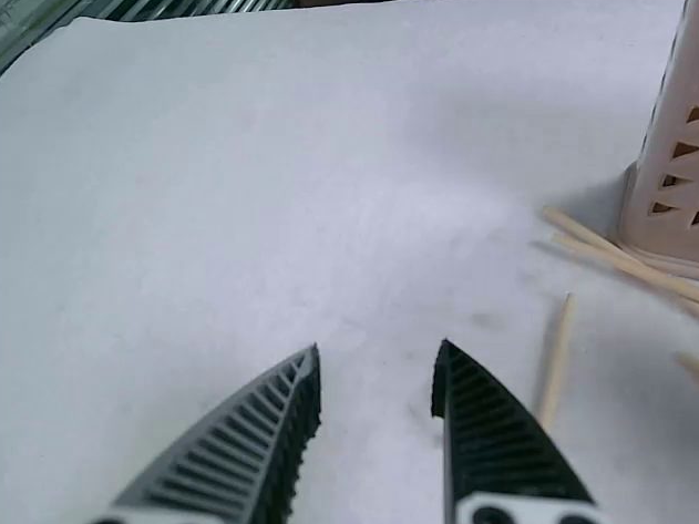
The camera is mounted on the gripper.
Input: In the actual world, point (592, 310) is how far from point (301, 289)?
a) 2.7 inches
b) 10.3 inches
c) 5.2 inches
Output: c
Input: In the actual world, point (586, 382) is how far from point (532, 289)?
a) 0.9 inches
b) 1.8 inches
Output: b
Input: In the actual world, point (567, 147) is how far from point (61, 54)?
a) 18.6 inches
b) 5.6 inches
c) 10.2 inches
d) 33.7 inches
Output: a
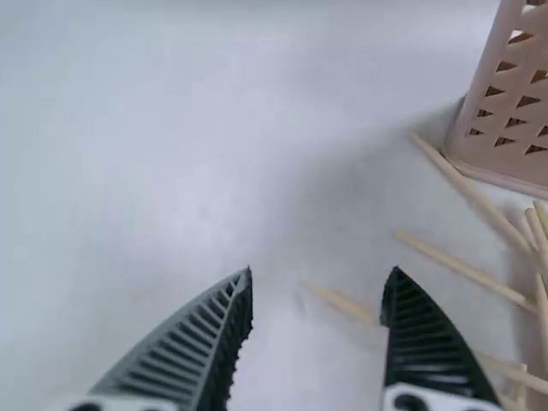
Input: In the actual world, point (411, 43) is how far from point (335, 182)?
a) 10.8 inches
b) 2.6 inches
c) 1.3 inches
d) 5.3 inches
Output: d
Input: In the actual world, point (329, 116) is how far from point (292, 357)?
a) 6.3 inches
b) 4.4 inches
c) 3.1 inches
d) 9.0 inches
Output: a
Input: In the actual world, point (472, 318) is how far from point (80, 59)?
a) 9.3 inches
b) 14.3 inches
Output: b
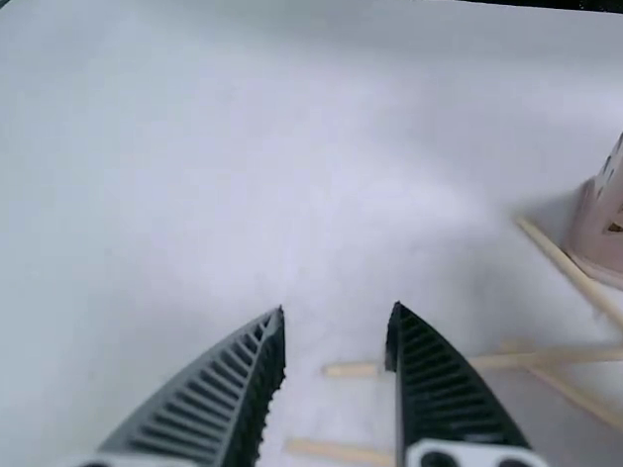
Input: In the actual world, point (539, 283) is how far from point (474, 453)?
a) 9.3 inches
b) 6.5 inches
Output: b
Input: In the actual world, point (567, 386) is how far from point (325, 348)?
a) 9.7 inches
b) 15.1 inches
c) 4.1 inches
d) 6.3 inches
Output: c
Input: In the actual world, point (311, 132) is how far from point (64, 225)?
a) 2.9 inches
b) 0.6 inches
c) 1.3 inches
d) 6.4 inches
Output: d
